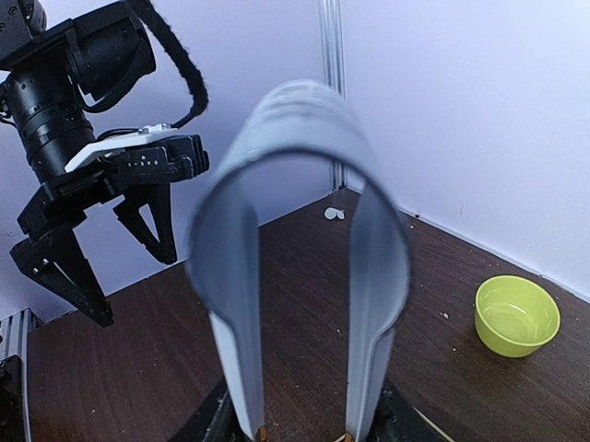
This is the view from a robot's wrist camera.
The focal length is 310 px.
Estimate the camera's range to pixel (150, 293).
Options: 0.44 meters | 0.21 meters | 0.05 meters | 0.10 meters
0.44 meters
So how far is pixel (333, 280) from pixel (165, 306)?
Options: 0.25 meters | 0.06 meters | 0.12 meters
0.25 meters
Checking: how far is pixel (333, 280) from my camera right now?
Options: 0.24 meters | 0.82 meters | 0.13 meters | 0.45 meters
0.45 meters
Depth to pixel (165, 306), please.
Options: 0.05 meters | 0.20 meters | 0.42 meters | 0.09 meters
0.42 meters
